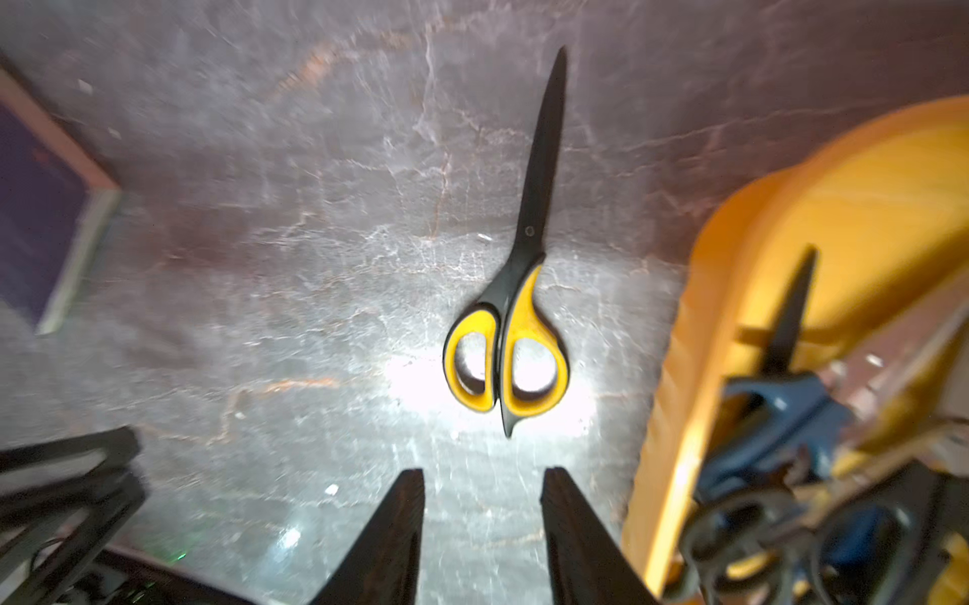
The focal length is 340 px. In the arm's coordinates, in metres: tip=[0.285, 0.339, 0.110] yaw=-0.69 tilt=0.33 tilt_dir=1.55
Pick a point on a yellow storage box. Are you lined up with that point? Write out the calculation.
Yellow storage box: pixel (682, 420)
Going straight down, the gripper lands at: (515, 364)
Error right in the image: about 0.064 m
Error up in the image: about 0.006 m, after correcting for the viewing angle (in raw pixels, the point is below the landing spot)
Image right, in the arm's axes = (cos(yaw), sin(yaw)) = (cos(-0.69), sin(-0.69)) = (0.771, -0.637)
Image up, in the arm's axes = (-sin(yaw), cos(yaw)) = (0.637, 0.771)
Move = error right * image right + error up * image up = 0.064 * (0.771, -0.637) + 0.006 * (0.637, 0.771) = (0.053, -0.036) m
Target = tip + move = (0.285, 0.339) + (0.053, -0.036) = (0.338, 0.303) m
Length of the move = sqrt(0.053^2 + (-0.036)^2) = 0.064 m
Lined up (within 0.02 m)? 0.064 >= 0.02, so no
